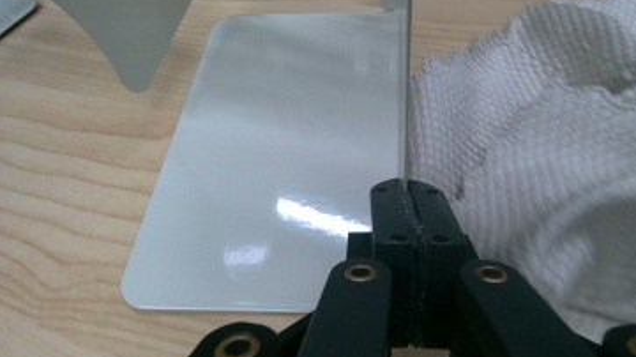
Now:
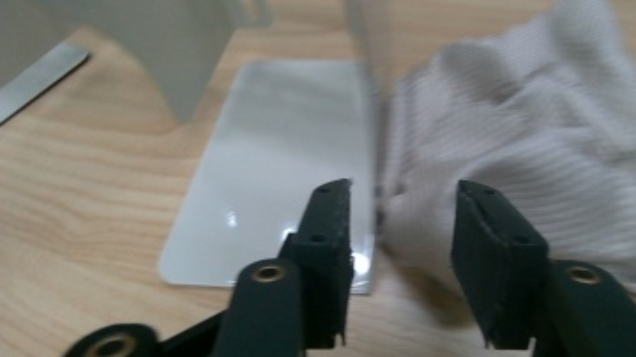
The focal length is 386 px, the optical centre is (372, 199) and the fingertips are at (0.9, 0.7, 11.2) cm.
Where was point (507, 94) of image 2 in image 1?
[632, 79]
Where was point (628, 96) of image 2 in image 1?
out of view
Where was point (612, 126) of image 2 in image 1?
out of view
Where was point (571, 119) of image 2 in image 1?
out of view
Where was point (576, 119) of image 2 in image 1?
out of view
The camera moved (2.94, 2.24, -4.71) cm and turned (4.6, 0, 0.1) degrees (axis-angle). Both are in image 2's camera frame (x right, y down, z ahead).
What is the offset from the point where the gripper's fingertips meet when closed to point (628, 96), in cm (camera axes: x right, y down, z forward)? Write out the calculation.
In image 1: out of view, so can't triangulate
Estimated depth ~ 17.5 cm
Right of the camera ~ 11.8 cm
Down from the camera ~ -4.7 cm
From the fingertips = (right, down, depth) - fingertips = (11.8, -4.7, 17.5) - (0.9, 0.7, 11.2) = (10.9, -5.4, 6.3) cm
If I closed now, would that point be between the fingertips? no
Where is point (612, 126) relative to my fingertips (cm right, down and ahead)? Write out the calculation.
In image 1: out of view, so can't triangulate
Estimated depth ~ 16.5 cm
Right of the camera ~ 10.4 cm
Down from the camera ~ -3.2 cm
From the fingertips = (right, down, depth) - fingertips = (10.4, -3.2, 16.5) - (0.9, 0.7, 11.2) = (9.5, -3.9, 5.3) cm
If I closed now, would that point be between the fingertips? no
